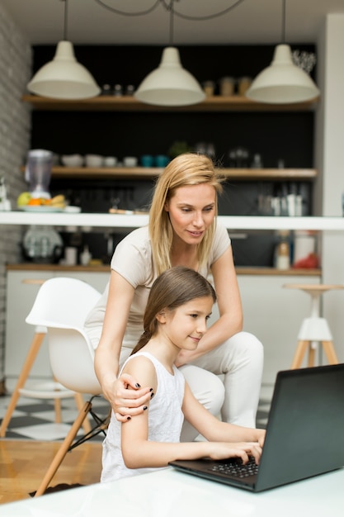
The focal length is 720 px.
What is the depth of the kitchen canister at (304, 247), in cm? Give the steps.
Edge pixels: (297, 230), (296, 262)
Physical size ~ 24.3 cm
Size in the image = sqrt((297 - 296)**2 + (262 - 230)**2) = 32 px
Depth = focal length * physical size / size in the image = 720 * 24.3 / 32 = 546.8 cm
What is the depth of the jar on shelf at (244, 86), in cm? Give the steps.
Edge pixels: (247, 77), (238, 95)
Physical size ~ 15.6 cm
Size in the image = sqrt((247 - 238)**2 + (95 - 77)**2) = 20 px
Depth = focal length * physical size / size in the image = 720 * 15.6 / 20 = 561.6 cm
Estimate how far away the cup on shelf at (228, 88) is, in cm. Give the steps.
Edge pixels: (227, 76), (227, 96)
Physical size ~ 15.8 cm
Size in the image = 96 - 76 = 20 px
Depth = focal length * physical size / size in the image = 720 * 15.8 / 20 = 568.8 cm
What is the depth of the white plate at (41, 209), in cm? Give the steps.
Edge pixels: (18, 208), (64, 209)
Physical size ~ 19.4 cm
Size in the image = sqrt((64 - 18)**2 + (209 - 208)**2) = 46 px
Depth = focal length * physical size / size in the image = 720 * 19.4 / 46 = 303.7 cm
